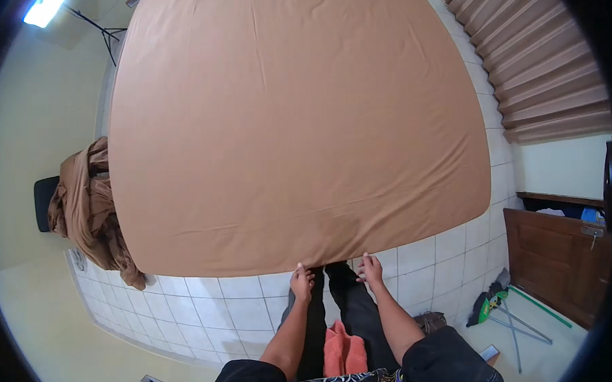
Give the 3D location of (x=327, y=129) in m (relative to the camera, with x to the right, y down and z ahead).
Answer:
(0.072, -0.202, 0.666)

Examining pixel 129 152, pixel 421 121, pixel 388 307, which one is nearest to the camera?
pixel 388 307

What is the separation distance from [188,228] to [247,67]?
660mm

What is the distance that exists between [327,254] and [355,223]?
0.147 meters

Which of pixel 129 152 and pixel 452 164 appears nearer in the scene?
pixel 452 164

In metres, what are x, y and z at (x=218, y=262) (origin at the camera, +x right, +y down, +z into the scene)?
(-0.342, 0.282, 0.742)

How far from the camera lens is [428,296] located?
1.220m

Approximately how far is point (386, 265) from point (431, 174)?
81.8cm

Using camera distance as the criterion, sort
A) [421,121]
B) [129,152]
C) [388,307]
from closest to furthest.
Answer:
[388,307] < [421,121] < [129,152]

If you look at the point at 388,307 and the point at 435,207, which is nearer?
the point at 388,307

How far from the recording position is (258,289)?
1248 mm

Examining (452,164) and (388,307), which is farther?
(452,164)

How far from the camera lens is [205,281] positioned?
123.6 centimetres

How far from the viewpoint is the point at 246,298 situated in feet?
4.113

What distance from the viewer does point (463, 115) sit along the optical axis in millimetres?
627

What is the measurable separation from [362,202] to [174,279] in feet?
4.692

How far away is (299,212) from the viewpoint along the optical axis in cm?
70.0

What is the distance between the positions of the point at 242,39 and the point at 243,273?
3.082 ft

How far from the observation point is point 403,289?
1.218 m

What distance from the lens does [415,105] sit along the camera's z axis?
64.4cm

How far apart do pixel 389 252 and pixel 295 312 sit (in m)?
0.903

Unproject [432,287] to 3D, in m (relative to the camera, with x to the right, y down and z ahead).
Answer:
(0.925, 0.708, 1.213)

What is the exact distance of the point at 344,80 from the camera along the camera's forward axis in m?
0.648
